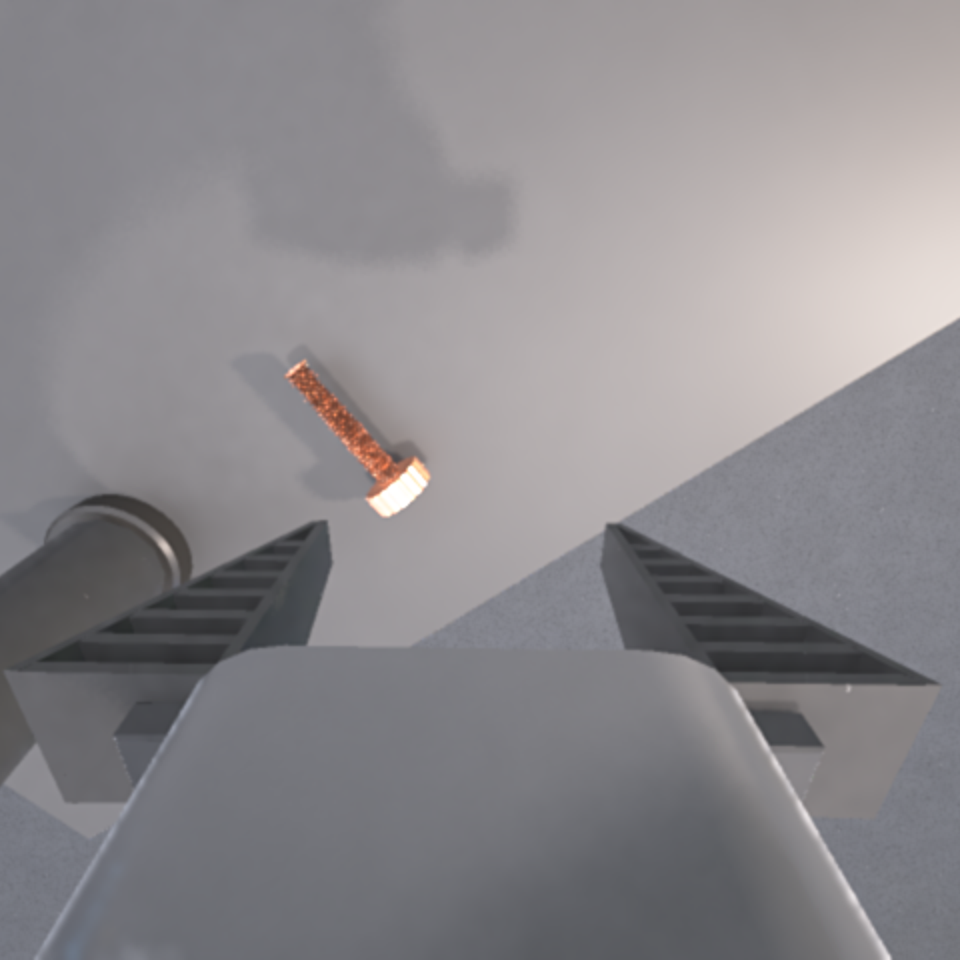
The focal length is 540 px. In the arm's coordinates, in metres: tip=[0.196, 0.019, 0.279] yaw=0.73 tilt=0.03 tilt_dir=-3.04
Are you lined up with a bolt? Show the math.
Bolt: at (389, 475)
Spot straight below the gripper: (474, 359)
Offset right in the picture ≈ -0.050 m
Offset up in the picture ≈ -0.063 m
Picture right, in the arm's axes = (cos(yaw), sin(yaw)) = (cos(0.73), sin(0.73)) = (0.745, 0.667)
Picture up, in the arm's axes = (-sin(yaw), cos(yaw)) = (-0.667, 0.745)
Move = offset right × picture right + offset up × picture up = -0.050 × (0.745, 0.667) + (-0.063) × (-0.667, 0.745) = (0.005, -0.080) m
New position = tip + move = (0.196, 0.019) + (0.005, -0.080) = (0.201, -0.061) m
Length of the move = √(0.005² + (-0.080)²) = 0.080 m
Lined up (within 0.02 m)? 0.080 ≥ 0.02, so no
